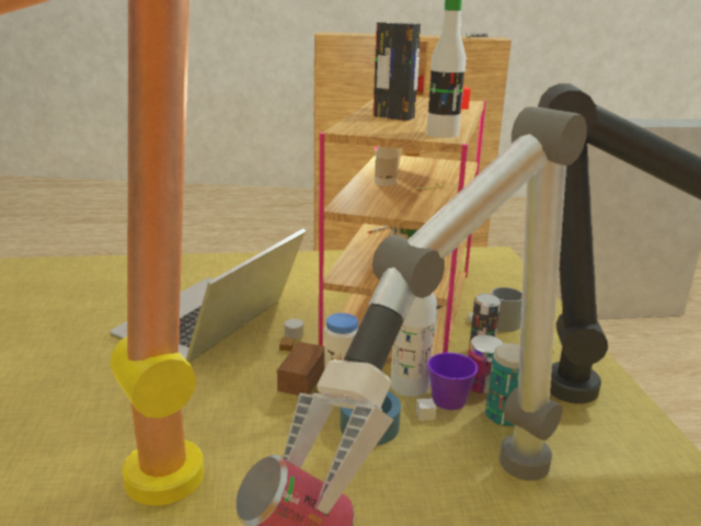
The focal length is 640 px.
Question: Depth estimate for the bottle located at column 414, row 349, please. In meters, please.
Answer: ~1.177 meters

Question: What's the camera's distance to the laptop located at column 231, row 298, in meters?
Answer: ~1.311 meters

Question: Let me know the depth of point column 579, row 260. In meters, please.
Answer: ~1.116 meters

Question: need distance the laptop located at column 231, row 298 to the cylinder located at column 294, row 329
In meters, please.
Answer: ~0.163 meters

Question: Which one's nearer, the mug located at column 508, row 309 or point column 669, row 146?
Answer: point column 669, row 146

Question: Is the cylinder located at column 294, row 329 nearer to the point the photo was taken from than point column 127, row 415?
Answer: no

